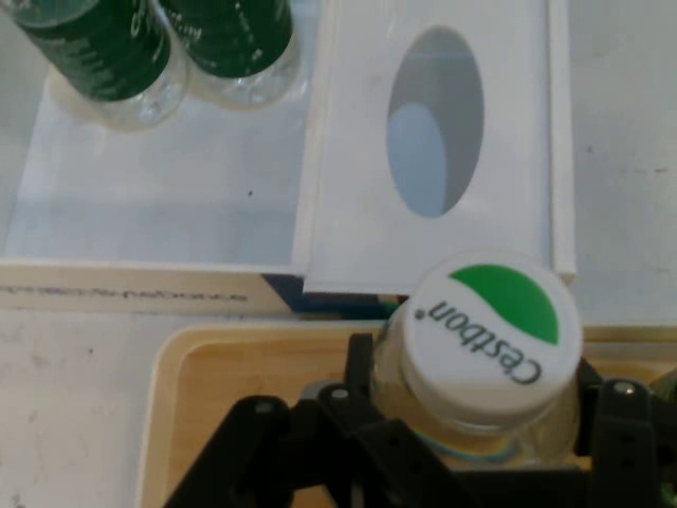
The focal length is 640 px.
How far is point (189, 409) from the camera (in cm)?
32.0
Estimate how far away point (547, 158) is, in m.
0.25
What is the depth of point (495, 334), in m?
0.14
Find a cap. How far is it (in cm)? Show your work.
Location: (494, 332)
Endpoints: (404, 338), (582, 338)
Apparent size = 582 - 404 = 178 px
Actual size ≈ 3.6 cm
Depth = focal length × actual size / apparent size = 640 × 3.6 / 178 = 12.9 cm
